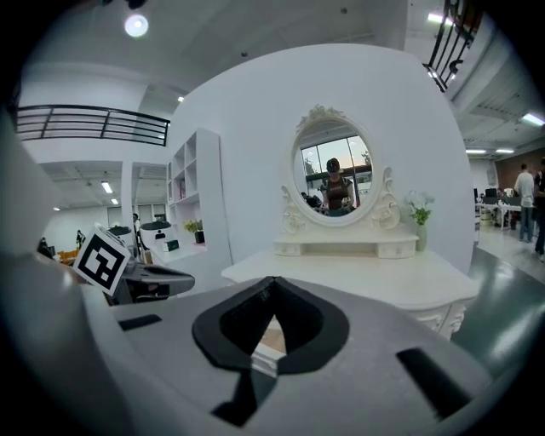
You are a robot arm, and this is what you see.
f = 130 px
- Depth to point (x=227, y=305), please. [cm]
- 6 centimetres.
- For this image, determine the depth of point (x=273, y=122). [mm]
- 845 millimetres.
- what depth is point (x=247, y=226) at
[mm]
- 1079 millimetres.
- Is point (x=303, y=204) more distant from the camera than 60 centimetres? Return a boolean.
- True
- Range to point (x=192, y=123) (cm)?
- 162 centimetres.
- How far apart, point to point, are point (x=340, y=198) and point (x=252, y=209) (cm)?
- 66 centimetres.
